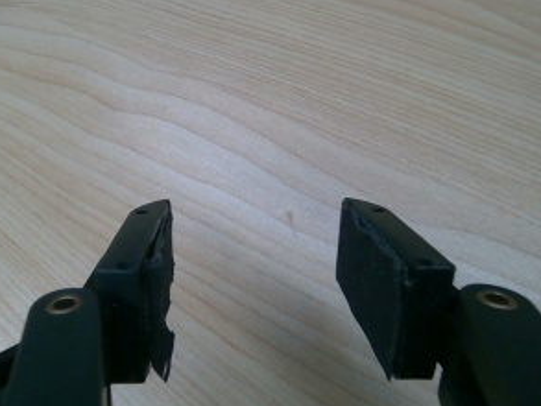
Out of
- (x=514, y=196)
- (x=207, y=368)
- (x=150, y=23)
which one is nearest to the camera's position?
(x=207, y=368)

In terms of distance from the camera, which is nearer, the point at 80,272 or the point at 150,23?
the point at 80,272

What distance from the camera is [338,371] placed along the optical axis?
0.401 feet

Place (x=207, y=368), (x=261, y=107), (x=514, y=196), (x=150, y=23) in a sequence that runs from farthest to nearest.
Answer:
(x=150, y=23) > (x=261, y=107) > (x=514, y=196) > (x=207, y=368)

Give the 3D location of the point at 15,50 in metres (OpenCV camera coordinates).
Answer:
(-0.135, -0.081, 0.197)

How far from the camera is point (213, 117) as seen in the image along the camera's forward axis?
170 mm

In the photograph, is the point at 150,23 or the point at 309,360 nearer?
the point at 309,360

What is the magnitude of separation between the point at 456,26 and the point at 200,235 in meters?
0.147

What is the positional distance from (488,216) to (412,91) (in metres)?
0.059

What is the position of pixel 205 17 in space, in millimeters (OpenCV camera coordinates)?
(-33, -94, 201)

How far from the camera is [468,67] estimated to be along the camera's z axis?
17.6 centimetres

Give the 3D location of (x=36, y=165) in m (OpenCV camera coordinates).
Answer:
(-0.101, -0.016, 0.161)

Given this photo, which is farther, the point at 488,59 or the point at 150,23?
the point at 150,23

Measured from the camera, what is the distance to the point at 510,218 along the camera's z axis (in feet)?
0.472

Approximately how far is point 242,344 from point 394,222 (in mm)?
65

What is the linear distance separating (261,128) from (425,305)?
10.9 cm

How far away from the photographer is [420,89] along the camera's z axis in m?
0.172

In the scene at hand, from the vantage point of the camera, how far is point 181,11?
20.4 centimetres

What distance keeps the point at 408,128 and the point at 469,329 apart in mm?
112

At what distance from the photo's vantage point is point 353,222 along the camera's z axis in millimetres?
94

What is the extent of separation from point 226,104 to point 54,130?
3.09 inches

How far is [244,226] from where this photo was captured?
0.477 ft

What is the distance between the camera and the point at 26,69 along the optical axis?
0.190m
